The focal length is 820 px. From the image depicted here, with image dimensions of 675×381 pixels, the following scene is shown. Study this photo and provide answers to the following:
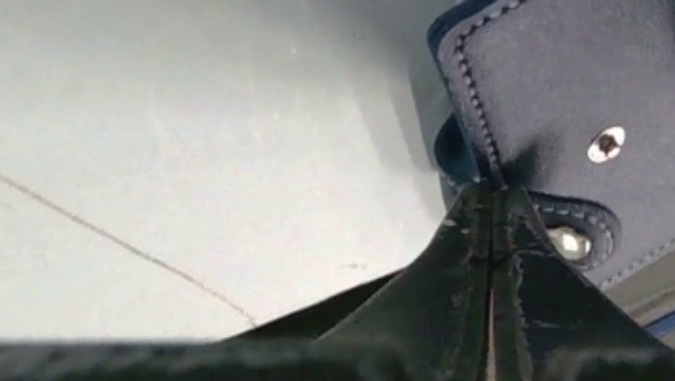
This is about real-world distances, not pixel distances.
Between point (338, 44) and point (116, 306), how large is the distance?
0.072 meters

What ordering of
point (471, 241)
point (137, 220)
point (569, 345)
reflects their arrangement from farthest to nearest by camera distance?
point (137, 220) → point (471, 241) → point (569, 345)

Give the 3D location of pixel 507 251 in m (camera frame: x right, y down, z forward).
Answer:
(0.023, 0.008, 0.108)

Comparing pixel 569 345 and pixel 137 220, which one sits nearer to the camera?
pixel 569 345

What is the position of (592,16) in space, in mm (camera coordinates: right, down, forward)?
(41, -28, 127)

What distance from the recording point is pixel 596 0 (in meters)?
0.125

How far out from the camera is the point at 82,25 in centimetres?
12.5

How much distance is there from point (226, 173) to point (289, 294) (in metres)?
0.043

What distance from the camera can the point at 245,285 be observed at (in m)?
0.181

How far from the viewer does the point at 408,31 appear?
0.141 meters

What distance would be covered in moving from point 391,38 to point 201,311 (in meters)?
0.076

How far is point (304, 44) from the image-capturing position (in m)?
0.137

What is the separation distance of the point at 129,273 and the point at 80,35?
57 mm

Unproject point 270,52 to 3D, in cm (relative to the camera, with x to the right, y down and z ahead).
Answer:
(-1.0, -2.3, 13.7)

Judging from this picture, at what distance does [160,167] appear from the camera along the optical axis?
0.491 ft

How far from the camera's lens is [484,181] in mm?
145

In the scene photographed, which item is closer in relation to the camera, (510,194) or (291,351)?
(291,351)

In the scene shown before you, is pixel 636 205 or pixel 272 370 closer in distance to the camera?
pixel 272 370

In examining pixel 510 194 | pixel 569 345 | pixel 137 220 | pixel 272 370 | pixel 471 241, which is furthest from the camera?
pixel 137 220

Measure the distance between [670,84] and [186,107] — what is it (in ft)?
0.285

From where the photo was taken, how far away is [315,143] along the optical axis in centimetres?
15.5

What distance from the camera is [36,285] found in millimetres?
163
